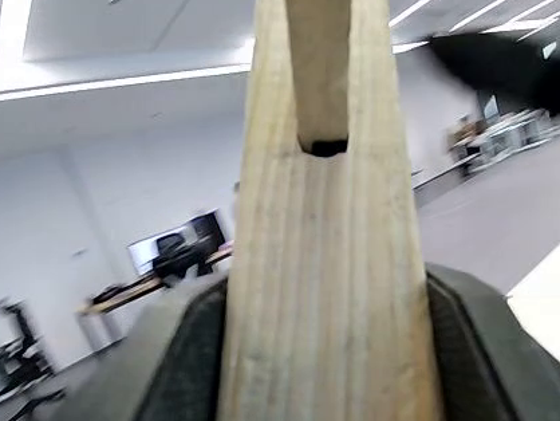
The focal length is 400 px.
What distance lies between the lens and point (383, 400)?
6.7cm

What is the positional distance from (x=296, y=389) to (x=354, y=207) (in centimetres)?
4.0

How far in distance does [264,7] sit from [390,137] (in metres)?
0.058

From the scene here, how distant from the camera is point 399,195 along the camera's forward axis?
9.1 centimetres

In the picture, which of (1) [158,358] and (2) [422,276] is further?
(2) [422,276]

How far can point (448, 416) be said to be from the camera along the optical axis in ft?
0.214

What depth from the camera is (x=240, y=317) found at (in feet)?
0.254

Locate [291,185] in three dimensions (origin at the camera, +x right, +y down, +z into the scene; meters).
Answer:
(0.003, -0.005, 0.094)

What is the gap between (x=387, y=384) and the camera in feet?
0.225

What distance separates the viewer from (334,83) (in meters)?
0.085

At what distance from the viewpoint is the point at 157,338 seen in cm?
6.3

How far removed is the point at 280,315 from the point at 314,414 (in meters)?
0.019

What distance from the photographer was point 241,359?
72 millimetres

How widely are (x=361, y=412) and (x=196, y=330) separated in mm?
32

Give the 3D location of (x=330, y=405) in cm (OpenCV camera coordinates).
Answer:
(0.9, 3.5, 6.8)

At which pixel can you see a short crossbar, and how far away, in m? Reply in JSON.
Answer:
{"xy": [316, 27], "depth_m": 0.078}
